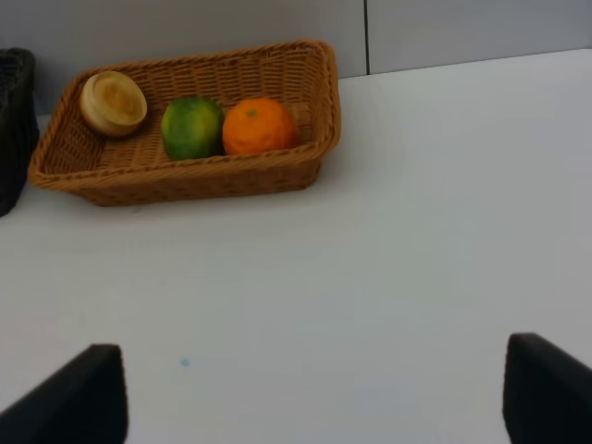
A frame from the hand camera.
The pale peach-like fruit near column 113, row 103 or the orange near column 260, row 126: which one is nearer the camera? the orange
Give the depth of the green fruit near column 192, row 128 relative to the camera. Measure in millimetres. ~539 mm
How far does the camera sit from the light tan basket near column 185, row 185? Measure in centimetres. ~53.5 cm
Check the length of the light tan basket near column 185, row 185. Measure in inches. ~11.9 in
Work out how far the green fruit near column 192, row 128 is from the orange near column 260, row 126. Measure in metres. ~0.068 m
